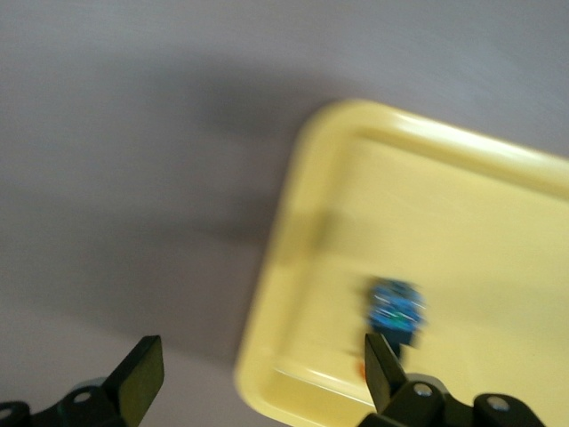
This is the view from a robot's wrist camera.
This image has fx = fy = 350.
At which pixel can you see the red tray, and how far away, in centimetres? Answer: No red tray visible.
Where in the image can you see a yellow tray? Answer: 498,223
The point at 172,355 or the point at 30,42, which one's closer? Answer: The point at 30,42.
Give an estimate of the distance between the point at 344,40 and the point at 180,258. Answer: 20.6 cm.
